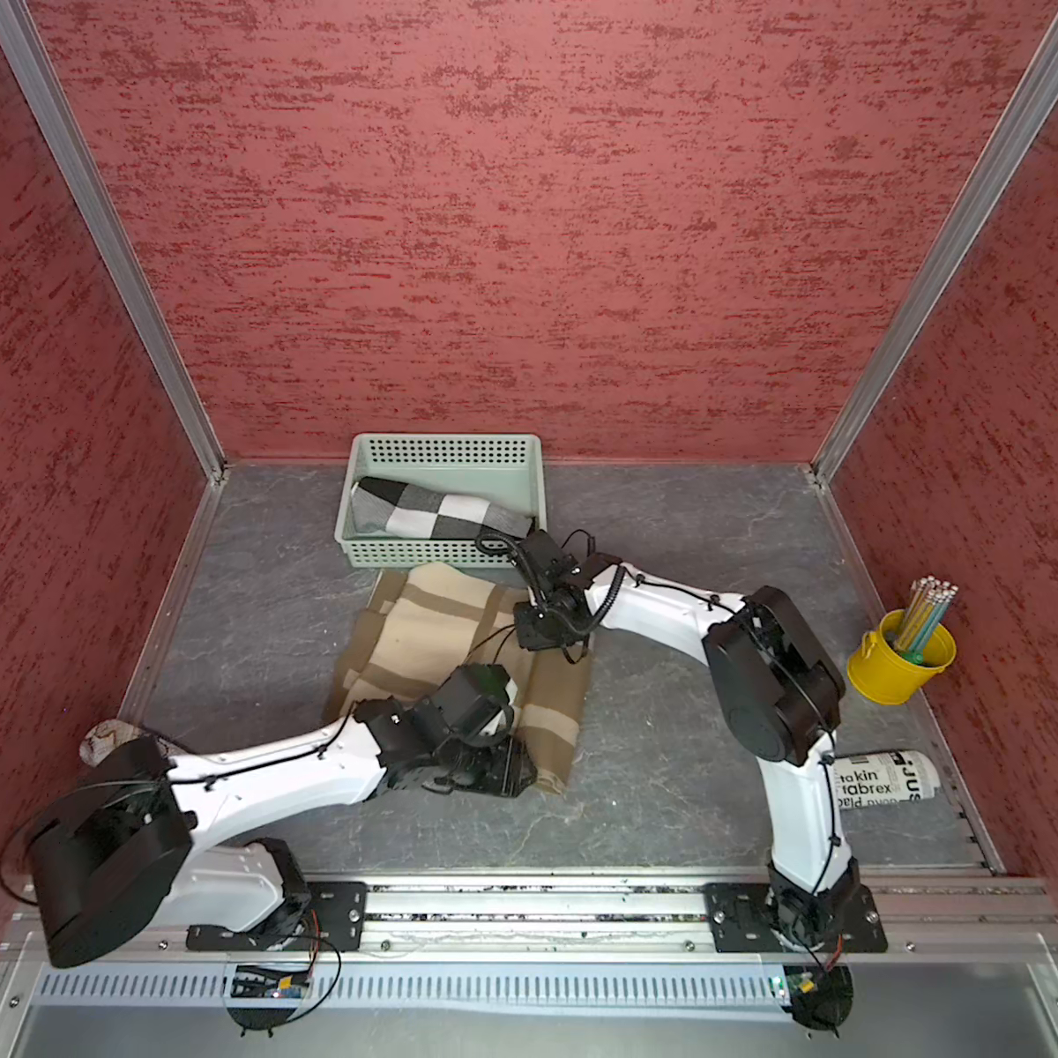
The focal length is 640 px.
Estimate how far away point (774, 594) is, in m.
0.57
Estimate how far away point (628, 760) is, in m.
0.88
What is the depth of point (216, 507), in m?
1.20
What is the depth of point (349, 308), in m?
1.00
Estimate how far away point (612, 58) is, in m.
0.74
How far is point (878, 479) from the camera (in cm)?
111.7
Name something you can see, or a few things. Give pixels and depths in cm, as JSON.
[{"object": "bundle of coloured pencils", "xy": [932, 596], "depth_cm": 84.1}]
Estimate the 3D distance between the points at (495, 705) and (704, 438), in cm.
78.0
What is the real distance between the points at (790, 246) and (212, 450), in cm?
104.9
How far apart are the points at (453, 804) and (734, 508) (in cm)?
72.1
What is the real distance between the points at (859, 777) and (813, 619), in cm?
26.7
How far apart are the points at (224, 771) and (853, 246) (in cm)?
103.9
